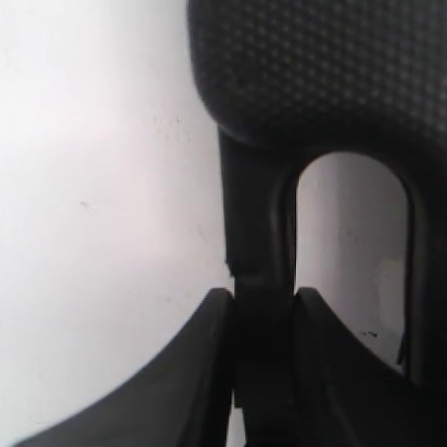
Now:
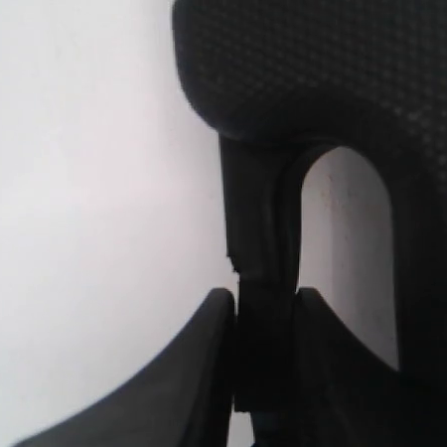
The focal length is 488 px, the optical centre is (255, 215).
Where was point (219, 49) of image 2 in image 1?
moved
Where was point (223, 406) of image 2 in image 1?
on the gripper
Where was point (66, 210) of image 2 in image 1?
out of view
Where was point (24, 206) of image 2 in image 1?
out of view
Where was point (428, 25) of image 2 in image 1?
moved
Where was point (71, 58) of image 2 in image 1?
out of view
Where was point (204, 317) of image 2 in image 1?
on the gripper
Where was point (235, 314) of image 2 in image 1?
on the gripper
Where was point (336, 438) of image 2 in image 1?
on the gripper
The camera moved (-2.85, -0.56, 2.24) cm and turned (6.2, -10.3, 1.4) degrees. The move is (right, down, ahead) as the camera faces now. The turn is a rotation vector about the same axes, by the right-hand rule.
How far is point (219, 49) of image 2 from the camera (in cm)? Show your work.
Match in image 1: it moved, so can't triangulate
Depth ≈ 8.2 cm
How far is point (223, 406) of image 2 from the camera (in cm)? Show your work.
Match in image 1: it moves with the camera, so can't triangulate
Depth ≈ 9.2 cm
